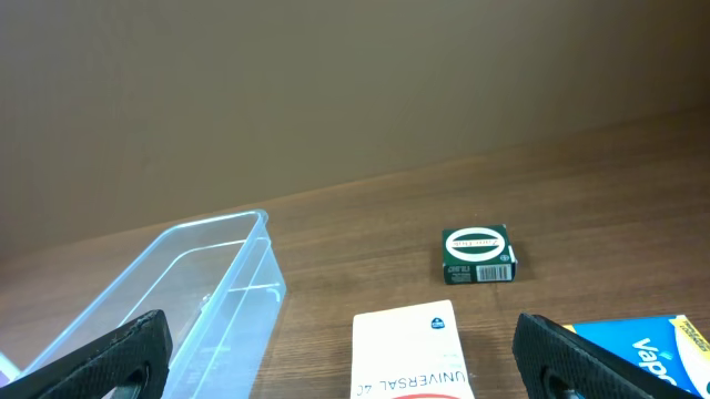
What's the as-the-crow-flies distance from point x=133, y=225 to point x=353, y=183, in centimetres? Reply in plain English.
Answer:
The distance separating point x=133, y=225 and point x=353, y=183 is roughly 45.2 cm.
does point x=382, y=315 sit closer to the lens than point x=353, y=183 does
Yes or no?
Answer:
yes
In this picture, how far from the camera is point x=133, y=225, in centimetres? Reply in plain English.
Answer:
Seen from the camera, point x=133, y=225 lies at a depth of 71.3 cm.
